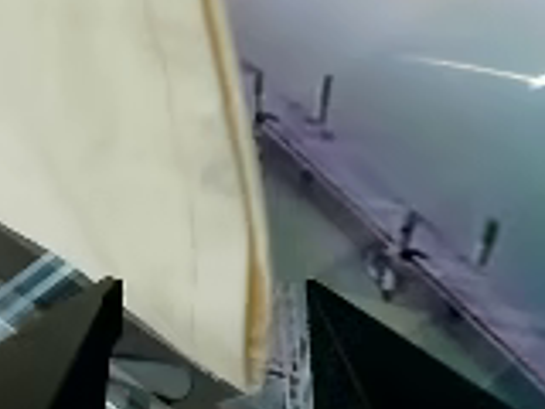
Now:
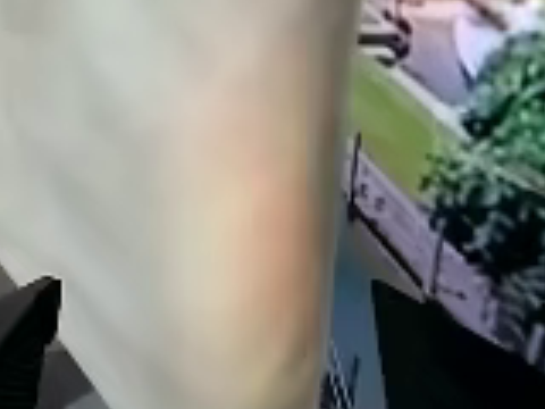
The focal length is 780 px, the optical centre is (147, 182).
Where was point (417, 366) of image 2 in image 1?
on the gripper
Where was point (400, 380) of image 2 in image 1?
on the gripper
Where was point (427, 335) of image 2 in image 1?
on the gripper
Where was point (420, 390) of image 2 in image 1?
on the gripper
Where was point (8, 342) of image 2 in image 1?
on the gripper
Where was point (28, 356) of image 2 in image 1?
on the gripper
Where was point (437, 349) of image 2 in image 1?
on the gripper
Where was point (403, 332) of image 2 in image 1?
on the gripper
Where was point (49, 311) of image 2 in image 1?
on the gripper
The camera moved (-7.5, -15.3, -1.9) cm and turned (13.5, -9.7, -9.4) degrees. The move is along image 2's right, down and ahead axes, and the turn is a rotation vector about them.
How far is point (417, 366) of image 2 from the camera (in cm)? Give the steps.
Same point in image 1: it moves with the camera, so can't triangulate
Estimated depth ≈ 13.7 cm
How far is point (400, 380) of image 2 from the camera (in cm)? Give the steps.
Same point in image 1: it moves with the camera, so can't triangulate
Estimated depth ≈ 14.7 cm
